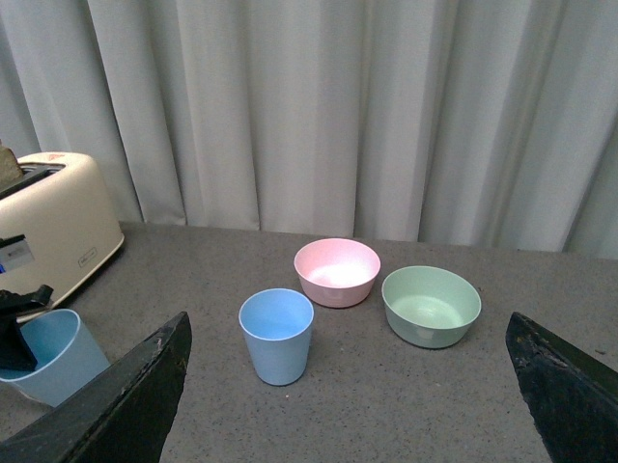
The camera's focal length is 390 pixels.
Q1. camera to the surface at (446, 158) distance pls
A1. 63.0 cm.

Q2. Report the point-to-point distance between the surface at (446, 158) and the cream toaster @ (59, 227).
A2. 58.4 cm.

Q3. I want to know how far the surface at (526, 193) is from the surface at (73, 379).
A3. 69.1 cm.

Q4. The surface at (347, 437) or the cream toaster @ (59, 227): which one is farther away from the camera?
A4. The cream toaster @ (59, 227).

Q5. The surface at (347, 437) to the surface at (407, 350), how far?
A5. 13.4 cm.

